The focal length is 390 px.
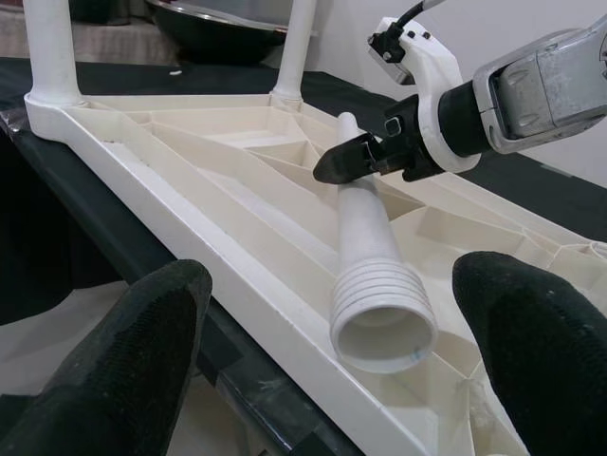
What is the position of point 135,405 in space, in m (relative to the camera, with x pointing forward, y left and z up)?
(0.062, 0.028, -0.028)

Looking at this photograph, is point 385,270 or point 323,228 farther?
point 323,228

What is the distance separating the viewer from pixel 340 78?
995 millimetres

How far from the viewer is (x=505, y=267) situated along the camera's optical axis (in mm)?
84

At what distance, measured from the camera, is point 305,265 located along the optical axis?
0.826 feet

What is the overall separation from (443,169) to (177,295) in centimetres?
22.0

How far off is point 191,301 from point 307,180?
0.914ft

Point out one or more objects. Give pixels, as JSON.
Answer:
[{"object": "loose table leg", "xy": [371, 256]}]

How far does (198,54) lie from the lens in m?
0.883

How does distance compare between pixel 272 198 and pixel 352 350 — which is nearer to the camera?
pixel 352 350

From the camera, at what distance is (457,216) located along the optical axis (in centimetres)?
33.1

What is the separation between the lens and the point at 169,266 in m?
0.090

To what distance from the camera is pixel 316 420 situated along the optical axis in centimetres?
19.8

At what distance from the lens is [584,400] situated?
60 millimetres

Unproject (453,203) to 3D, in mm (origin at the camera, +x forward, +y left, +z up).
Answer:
(408, -158, 27)

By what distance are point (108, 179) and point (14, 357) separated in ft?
2.643

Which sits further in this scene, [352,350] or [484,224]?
[484,224]
